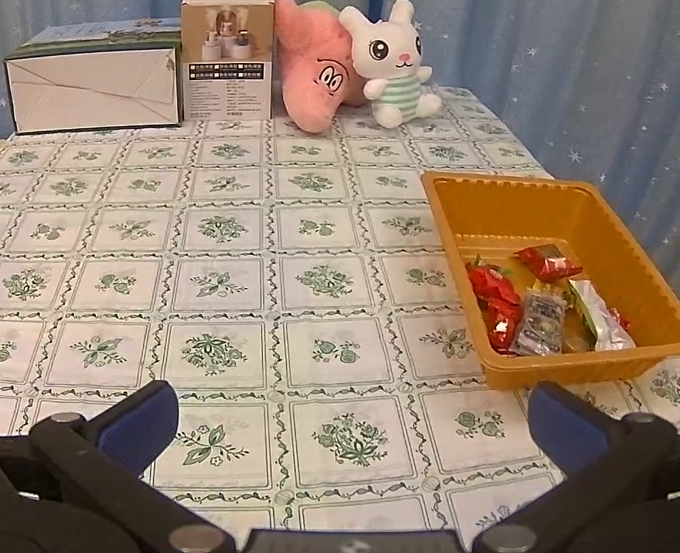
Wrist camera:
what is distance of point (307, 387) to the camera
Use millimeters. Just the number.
408
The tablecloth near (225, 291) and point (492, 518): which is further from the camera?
tablecloth near (225, 291)
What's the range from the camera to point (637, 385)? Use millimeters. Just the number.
420
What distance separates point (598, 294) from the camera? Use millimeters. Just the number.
514
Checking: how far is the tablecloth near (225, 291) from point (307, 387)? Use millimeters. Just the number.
132
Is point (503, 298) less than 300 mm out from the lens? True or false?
False
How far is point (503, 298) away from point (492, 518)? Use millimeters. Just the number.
205
